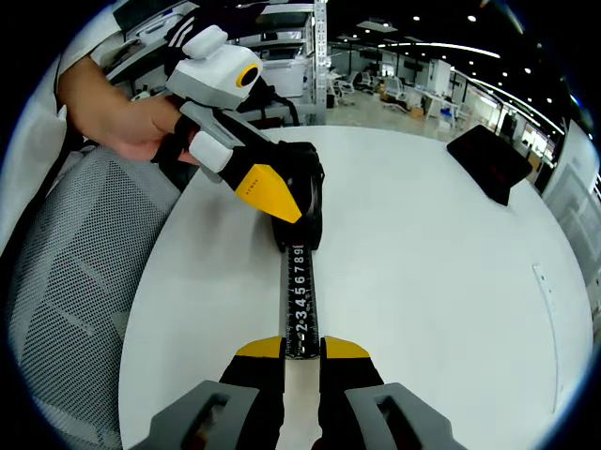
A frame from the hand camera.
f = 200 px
I'd like the distance from the camera to the blade. 14.4 cm
The blade — how wide is it in reality? 2.1 cm
